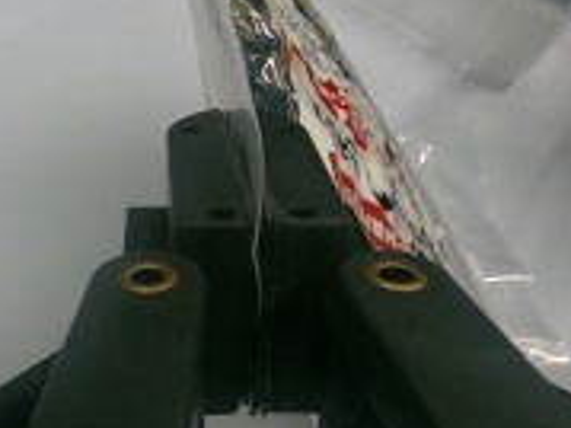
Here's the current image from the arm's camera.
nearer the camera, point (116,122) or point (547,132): Point (116,122).
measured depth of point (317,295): 3.4 in.
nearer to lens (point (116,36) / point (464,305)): Point (464,305).
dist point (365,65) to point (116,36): 5.8 in.
